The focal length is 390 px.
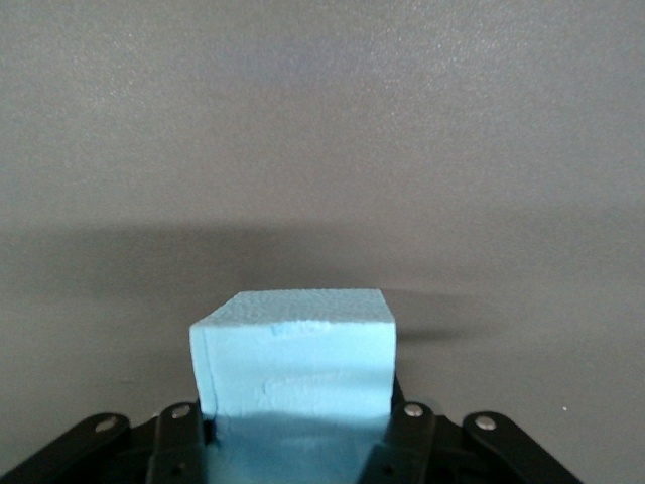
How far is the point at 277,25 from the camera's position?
0.473 ft

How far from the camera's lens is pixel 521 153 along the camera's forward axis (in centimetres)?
15.4

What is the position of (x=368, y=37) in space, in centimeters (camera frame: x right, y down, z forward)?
(1.6, -7.7, 14.5)

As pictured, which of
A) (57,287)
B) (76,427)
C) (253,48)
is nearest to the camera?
(76,427)

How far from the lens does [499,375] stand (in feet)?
0.574

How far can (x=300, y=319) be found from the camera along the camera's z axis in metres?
0.112

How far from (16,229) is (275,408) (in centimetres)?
13.5

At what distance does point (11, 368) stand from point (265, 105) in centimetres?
16.3

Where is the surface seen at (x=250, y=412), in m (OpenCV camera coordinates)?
(-0.021, 0.048, 0.111)

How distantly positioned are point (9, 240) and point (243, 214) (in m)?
0.099

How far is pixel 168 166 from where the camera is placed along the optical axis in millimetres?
155

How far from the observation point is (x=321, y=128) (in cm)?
15.2

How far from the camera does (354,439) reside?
114mm

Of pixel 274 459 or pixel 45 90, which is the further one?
pixel 45 90

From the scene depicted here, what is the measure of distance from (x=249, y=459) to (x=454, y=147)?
0.430 ft

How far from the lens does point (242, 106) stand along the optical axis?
0.150 m

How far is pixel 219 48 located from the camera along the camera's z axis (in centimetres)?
14.6

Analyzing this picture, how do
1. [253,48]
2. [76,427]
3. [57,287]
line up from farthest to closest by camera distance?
[57,287] > [253,48] > [76,427]

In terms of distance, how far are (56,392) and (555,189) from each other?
235 mm

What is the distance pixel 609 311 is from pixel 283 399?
149 millimetres

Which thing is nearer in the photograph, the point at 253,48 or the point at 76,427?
the point at 76,427

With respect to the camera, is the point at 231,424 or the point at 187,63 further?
the point at 187,63

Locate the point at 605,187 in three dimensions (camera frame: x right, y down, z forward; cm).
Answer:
(11.4, -2.3, 15.7)
